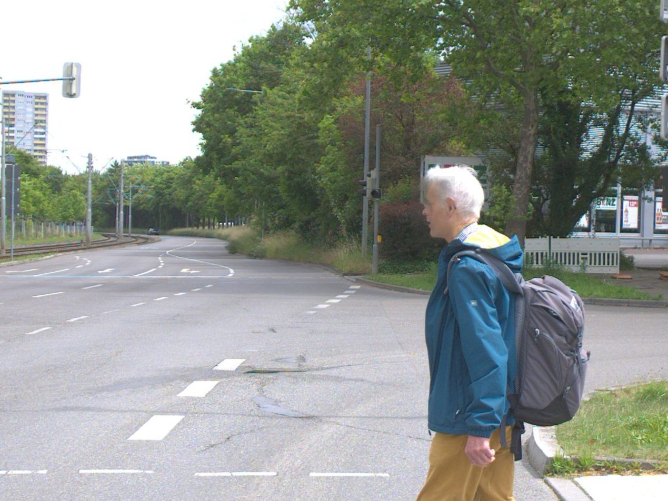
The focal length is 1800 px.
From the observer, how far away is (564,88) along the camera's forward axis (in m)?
54.6

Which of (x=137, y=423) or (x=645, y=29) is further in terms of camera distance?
(x=645, y=29)

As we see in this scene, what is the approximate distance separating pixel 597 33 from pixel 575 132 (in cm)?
1085

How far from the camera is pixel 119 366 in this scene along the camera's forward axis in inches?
742

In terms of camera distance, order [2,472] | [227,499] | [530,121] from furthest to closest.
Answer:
1. [530,121]
2. [2,472]
3. [227,499]

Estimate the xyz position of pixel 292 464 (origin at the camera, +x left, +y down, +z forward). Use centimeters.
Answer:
(27, 139, 1176)

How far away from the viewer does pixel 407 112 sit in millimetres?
59254

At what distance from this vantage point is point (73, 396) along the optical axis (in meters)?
15.8

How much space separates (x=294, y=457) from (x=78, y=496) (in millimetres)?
2166

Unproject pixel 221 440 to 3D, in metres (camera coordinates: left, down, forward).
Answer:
(0.80, 1.34, 12.87)

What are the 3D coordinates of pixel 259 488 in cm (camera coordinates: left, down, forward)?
(44, 140, 1067)

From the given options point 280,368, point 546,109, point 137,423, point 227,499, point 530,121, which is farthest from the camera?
point 530,121

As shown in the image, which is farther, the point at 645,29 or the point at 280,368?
the point at 645,29

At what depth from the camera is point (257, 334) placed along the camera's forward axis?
25.0m

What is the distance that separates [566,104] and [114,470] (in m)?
44.2

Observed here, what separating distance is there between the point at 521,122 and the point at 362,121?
8546 mm

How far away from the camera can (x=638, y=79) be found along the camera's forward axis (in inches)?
1716

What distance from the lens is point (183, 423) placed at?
542 inches

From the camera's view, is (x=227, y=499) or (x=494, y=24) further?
(x=494, y=24)

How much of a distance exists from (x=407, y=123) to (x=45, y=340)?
36593 millimetres

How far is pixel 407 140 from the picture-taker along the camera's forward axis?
201ft

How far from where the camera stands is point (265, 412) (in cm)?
1478

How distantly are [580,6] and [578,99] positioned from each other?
21.9ft
